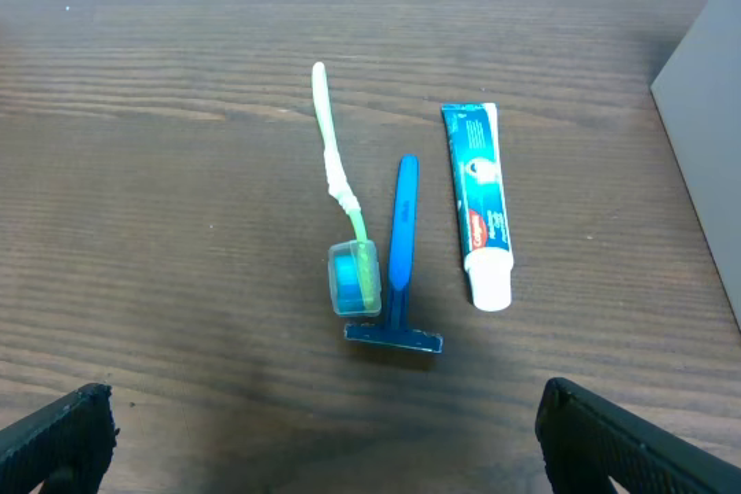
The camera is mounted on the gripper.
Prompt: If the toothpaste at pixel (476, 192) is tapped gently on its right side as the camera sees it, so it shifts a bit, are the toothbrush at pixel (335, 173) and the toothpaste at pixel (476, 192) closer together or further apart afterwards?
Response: Closer together.

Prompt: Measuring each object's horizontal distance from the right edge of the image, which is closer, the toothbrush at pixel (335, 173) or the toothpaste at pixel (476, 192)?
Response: The toothpaste.

